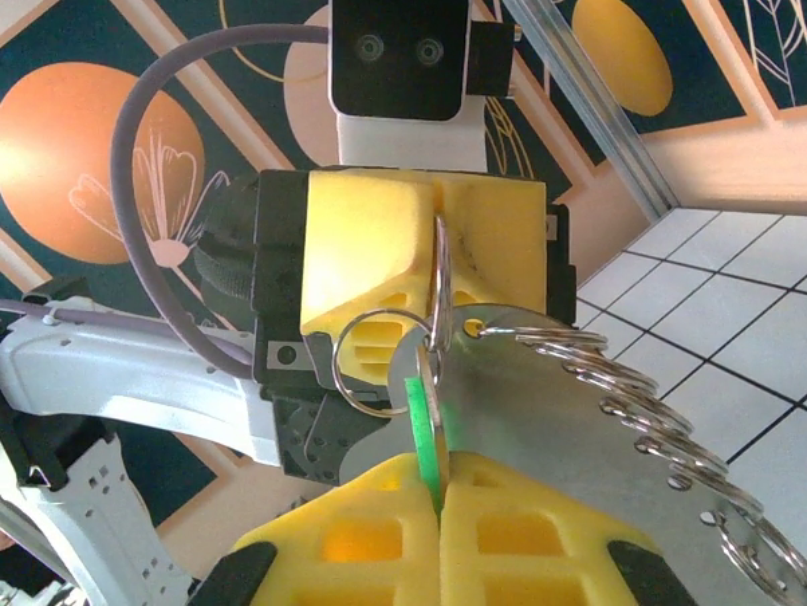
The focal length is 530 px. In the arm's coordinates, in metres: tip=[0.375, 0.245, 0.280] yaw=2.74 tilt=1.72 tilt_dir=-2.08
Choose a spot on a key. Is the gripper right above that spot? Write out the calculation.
Key: pixel (426, 432)
Spot straight below the gripper: below the picture
Error right in the picture ≈ 0.007 m
Error up in the picture ≈ -0.009 m (measured parallel to the ground, though from here the point appears above the landing spot)
Picture right, in the arm's axes = (cos(yaw), sin(yaw)) = (cos(2.74), sin(2.74)) = (-0.920, 0.391)
Picture up, in the arm's axes = (-sin(yaw), cos(yaw)) = (-0.391, -0.920)
Move = error right × picture right + error up × picture up = 0.007 × (-0.920, 0.391) + (-0.009) × (-0.391, -0.920) = (-0.003, 0.011) m
Target = tip + move = (0.375, 0.245) + (-0.003, 0.011) = (0.372, 0.256) m
Distance to move = √((-0.003)² + 0.011²) = 0.011 m
Lined up (within 0.02 m)? 0.011 < 0.02, so yes
